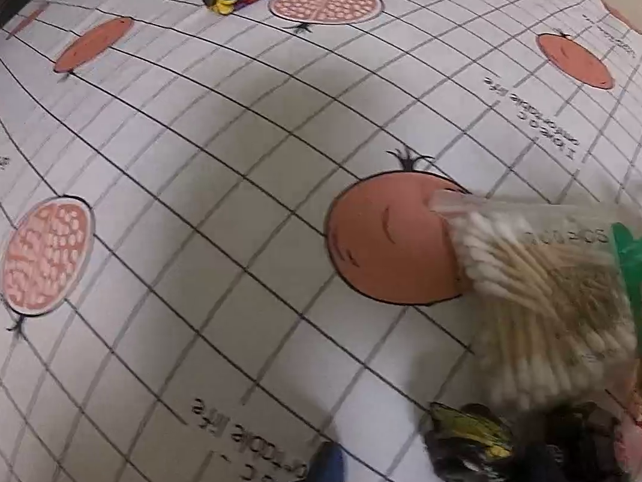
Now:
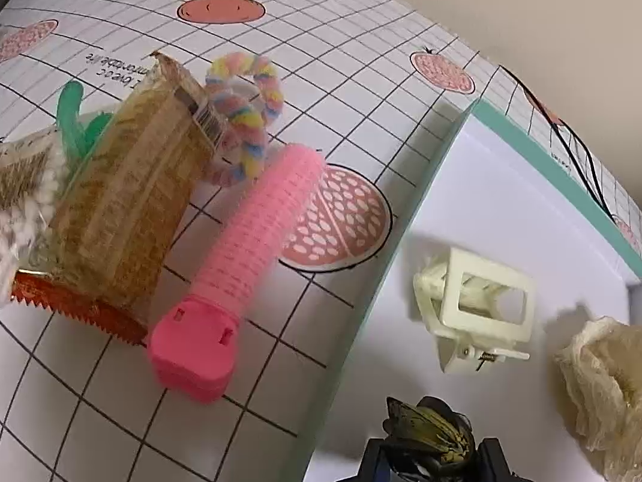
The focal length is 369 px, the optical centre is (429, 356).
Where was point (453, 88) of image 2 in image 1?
out of view
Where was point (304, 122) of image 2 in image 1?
out of view
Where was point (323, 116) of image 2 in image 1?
out of view
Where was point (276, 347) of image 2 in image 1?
out of view
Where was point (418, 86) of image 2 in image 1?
out of view
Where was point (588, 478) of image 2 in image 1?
out of view
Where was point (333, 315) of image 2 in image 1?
out of view
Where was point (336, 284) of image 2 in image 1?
out of view
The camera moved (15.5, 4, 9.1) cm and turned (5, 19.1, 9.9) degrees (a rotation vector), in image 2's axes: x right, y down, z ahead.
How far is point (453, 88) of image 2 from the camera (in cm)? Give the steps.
Same point in image 1: out of view, so can't triangulate
Estimated depth ≈ 25.2 cm
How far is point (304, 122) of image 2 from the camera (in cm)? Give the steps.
Same point in image 1: out of view, so can't triangulate
Estimated depth ≈ 16.1 cm
